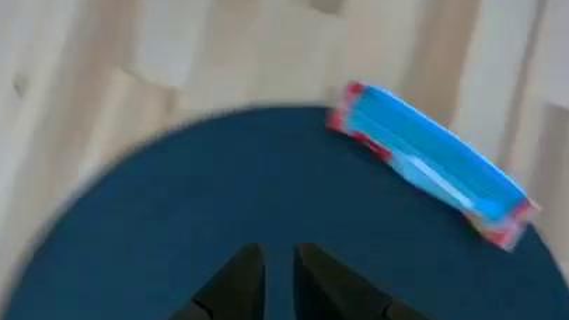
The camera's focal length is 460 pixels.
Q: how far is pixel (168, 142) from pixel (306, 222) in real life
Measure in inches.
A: 4.0 in
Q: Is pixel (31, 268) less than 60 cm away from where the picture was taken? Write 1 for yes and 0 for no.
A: 1
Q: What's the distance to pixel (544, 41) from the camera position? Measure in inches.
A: 13.2 in
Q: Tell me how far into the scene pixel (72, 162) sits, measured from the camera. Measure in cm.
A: 27.9 cm
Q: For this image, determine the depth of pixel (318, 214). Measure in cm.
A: 29.1 cm
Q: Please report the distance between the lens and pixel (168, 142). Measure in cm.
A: 28.7 cm
